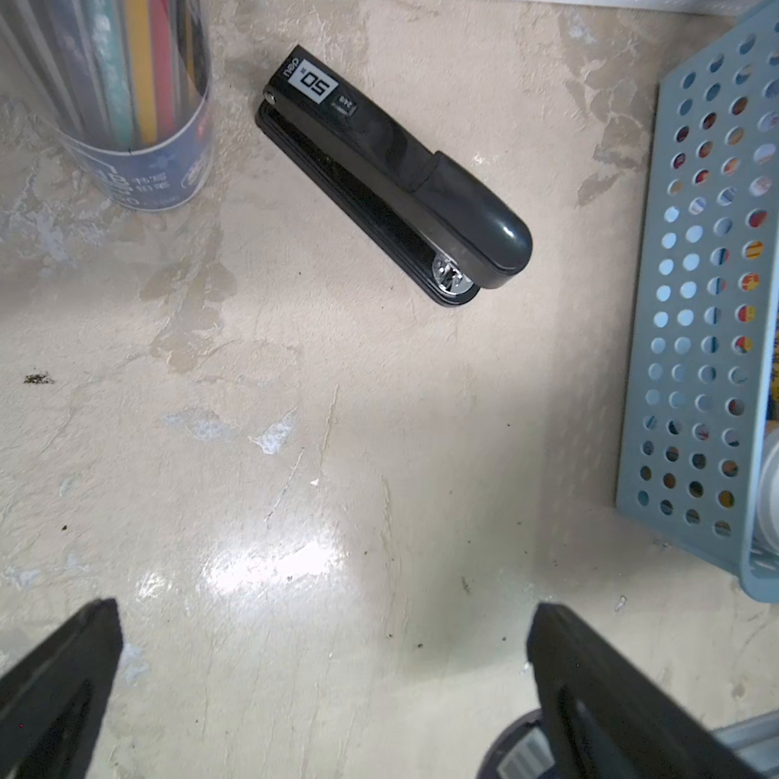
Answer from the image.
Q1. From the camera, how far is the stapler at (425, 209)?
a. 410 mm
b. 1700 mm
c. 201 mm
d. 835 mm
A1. c

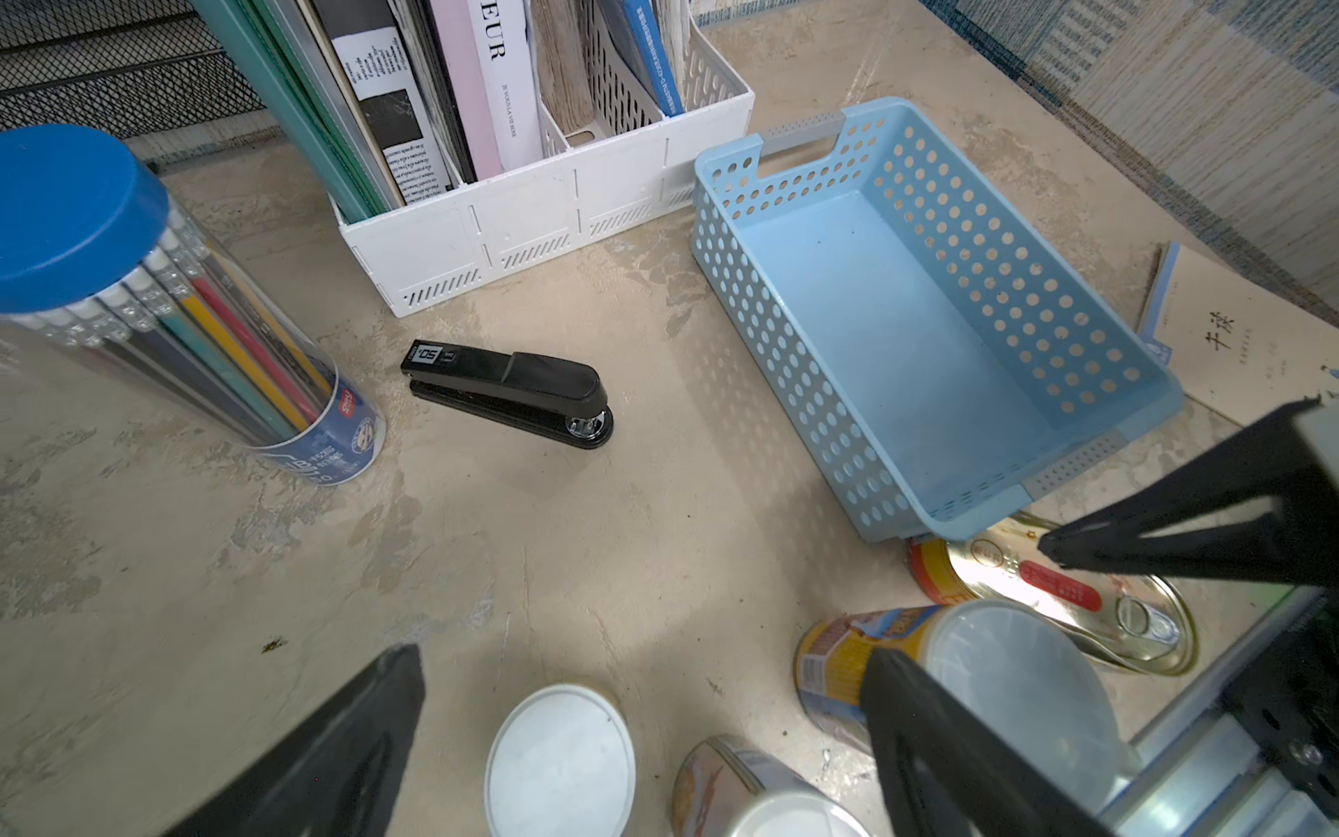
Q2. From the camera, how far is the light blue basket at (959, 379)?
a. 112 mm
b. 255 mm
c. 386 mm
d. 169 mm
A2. c

